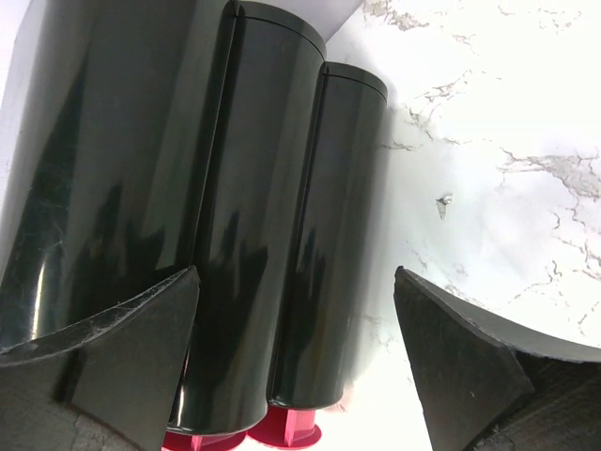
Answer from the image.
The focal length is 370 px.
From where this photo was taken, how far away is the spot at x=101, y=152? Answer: Looks like 131 millimetres.
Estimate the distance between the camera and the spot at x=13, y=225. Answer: It's about 131 millimetres away.
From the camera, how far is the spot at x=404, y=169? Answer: 228 millimetres, roughly.
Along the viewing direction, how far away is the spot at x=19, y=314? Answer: 126 millimetres or so.
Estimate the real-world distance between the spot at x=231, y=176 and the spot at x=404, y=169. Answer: It comes to 117 millimetres.
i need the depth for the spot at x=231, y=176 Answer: Depth: 160 millimetres.
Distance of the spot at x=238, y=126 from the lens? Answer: Close to 162 millimetres.
